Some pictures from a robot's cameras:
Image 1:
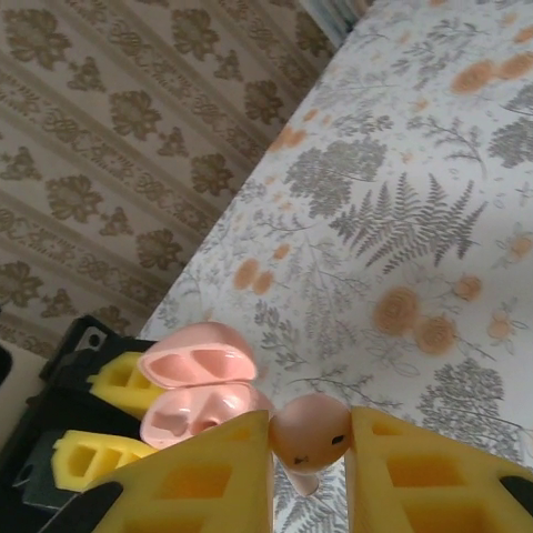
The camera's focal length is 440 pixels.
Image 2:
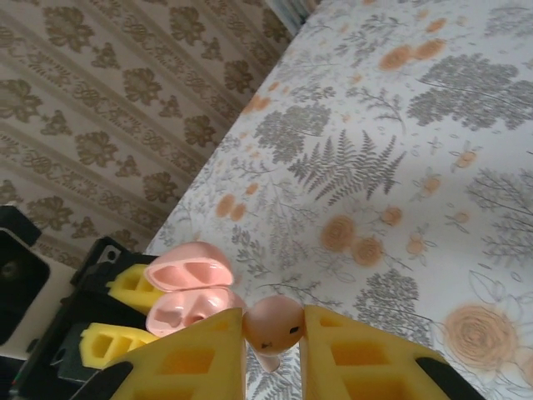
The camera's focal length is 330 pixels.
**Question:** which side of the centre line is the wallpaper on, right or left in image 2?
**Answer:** left

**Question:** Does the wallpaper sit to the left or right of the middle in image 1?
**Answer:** left

